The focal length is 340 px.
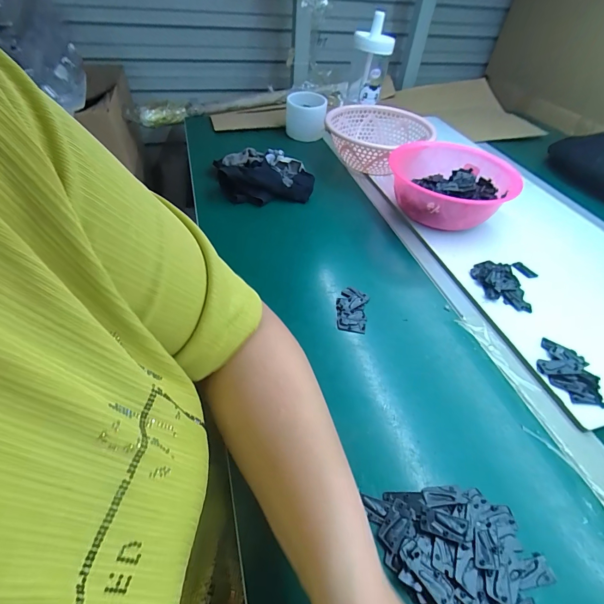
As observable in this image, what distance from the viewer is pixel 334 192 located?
59.1 centimetres

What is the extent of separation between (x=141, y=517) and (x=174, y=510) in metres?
0.019

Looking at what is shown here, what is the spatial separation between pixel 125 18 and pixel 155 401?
1079mm

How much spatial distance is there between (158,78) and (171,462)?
3.645 feet

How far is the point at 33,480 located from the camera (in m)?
0.139

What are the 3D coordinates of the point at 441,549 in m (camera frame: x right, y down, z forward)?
(0.104, 0.185, 0.254)

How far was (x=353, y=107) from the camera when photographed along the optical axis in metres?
0.674

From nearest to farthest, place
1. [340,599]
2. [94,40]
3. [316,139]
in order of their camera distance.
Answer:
[340,599] → [316,139] → [94,40]

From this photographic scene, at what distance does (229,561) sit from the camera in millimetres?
283

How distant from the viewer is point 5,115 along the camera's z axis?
0.456 feet

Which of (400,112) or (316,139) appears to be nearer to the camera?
(400,112)

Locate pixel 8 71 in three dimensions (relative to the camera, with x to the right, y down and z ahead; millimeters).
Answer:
(-130, -102, 151)

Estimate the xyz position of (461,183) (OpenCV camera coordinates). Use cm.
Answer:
(25.7, -19.2, 55.0)

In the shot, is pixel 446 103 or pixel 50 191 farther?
pixel 446 103

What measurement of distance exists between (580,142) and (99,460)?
933 mm

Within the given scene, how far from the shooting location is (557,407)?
34.4 cm

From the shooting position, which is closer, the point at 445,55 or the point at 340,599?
the point at 340,599

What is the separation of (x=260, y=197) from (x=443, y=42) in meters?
0.879

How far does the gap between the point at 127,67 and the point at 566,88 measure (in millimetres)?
1211

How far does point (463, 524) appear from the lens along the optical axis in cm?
26.4

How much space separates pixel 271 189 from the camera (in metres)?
0.570

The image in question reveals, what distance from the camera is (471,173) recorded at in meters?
0.564

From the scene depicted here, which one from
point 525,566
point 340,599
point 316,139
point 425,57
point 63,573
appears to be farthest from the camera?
point 425,57
